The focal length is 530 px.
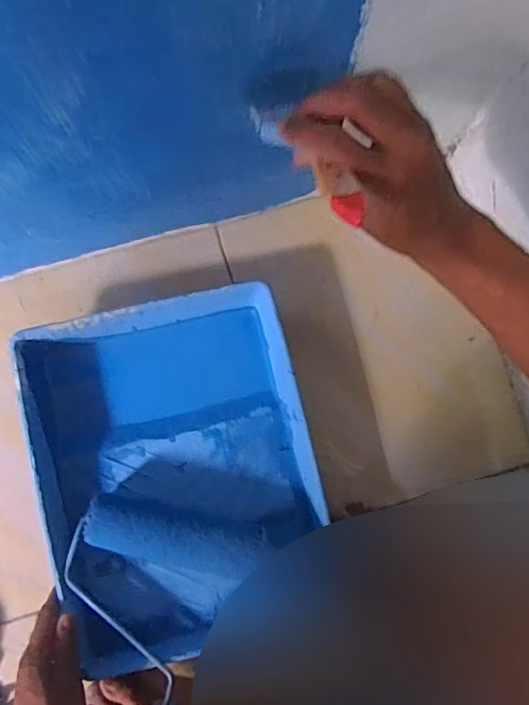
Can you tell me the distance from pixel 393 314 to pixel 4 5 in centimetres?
46.4

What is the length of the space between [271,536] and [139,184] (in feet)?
1.24

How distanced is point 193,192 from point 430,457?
391 mm

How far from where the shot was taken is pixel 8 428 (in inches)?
22.57

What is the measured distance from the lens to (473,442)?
60.9 cm

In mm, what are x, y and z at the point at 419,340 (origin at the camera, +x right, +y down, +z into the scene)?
(180, -12, 627)

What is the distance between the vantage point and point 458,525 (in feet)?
1.89

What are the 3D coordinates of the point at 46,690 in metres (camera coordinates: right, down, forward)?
(-0.187, 0.290, 0.420)

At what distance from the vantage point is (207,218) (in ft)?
2.03

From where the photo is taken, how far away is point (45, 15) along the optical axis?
315mm

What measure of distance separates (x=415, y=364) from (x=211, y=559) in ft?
1.05

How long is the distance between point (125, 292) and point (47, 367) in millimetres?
129

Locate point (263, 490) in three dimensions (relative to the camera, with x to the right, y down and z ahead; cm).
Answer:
(-0.2, 14.8, 54.9)

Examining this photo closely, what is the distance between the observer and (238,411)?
0.57m

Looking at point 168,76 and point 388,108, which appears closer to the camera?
point 388,108

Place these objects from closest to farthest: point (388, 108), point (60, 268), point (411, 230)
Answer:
point (388, 108) → point (411, 230) → point (60, 268)

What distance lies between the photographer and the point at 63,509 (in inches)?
20.13

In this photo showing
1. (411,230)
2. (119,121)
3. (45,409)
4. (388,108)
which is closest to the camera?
(388,108)

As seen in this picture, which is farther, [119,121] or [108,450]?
[108,450]

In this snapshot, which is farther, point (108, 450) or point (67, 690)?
point (108, 450)

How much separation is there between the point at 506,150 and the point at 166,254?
0.37 m

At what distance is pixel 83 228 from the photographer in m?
0.56

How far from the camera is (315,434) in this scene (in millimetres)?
606
